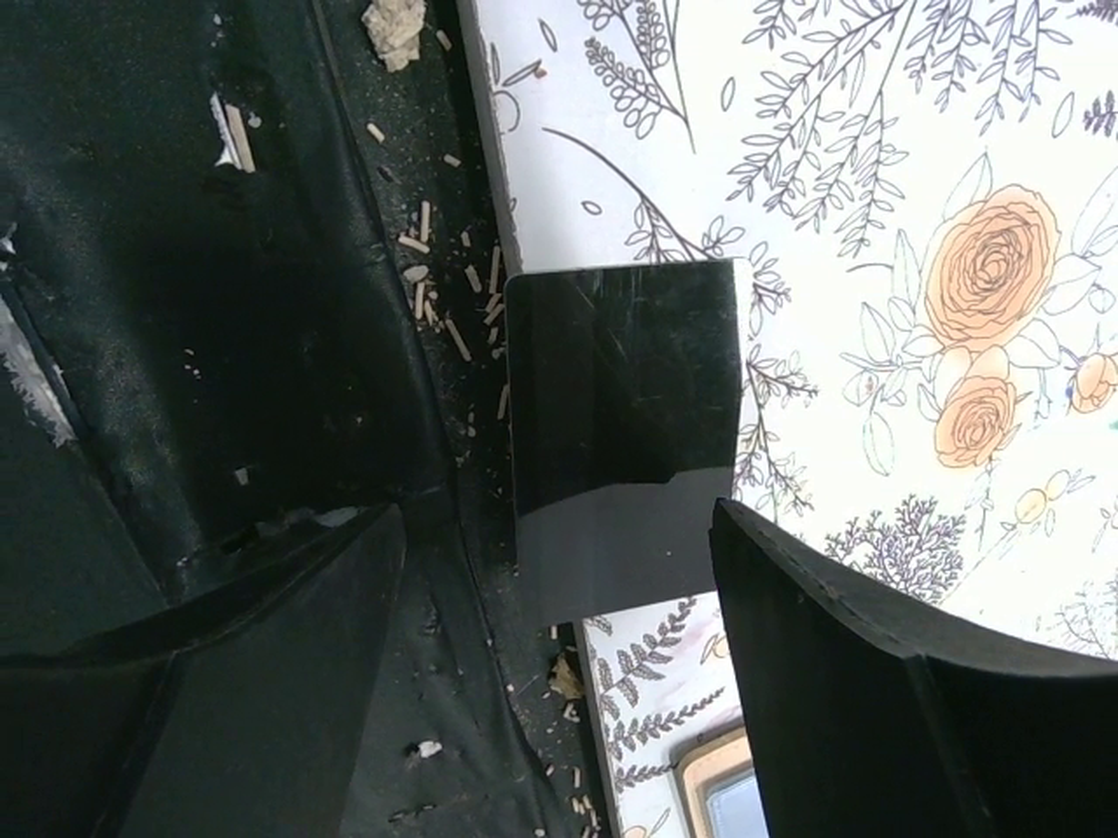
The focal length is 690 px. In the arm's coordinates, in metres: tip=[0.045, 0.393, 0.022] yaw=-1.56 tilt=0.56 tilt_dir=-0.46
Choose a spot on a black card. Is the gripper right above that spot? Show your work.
Black card: pixel (621, 411)
Where the gripper would land: (546, 504)
Error right in the picture ~ 0.017 m
Error up in the picture ~ 0.021 m
Picture right, in the arm's axes = (cos(yaw), sin(yaw)) = (cos(-1.56), sin(-1.56)) = (0.011, -1.000)
Picture up, in the arm's axes = (-sin(yaw), cos(yaw)) = (1.000, 0.011)
Move = error right * picture right + error up * picture up = 0.017 * (0.011, -1.000) + 0.021 * (1.000, 0.011) = (0.021, -0.017) m
New position = tip + move = (0.045, 0.393) + (0.021, -0.017) = (0.066, 0.376) m
Distance to move = sqrt(0.021**2 + (-0.017)**2) = 0.027 m
Lined up (within 0.02 m)? 0.027 >= 0.02, so no
